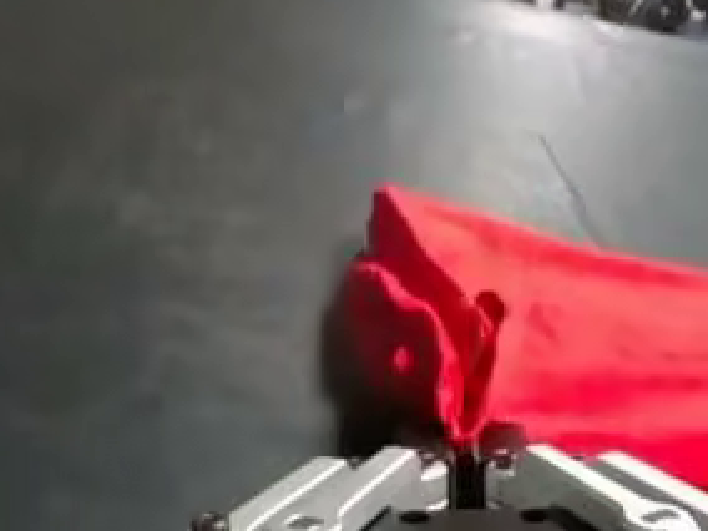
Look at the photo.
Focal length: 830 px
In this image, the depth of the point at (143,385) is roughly 229 mm.
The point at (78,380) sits 227 mm from the camera.
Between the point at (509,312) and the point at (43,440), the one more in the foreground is the point at (43,440).
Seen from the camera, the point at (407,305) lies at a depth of 259 mm.
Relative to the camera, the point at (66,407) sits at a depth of 218 mm.
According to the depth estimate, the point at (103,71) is 380 mm from the camera.
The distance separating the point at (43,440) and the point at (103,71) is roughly 218 mm.
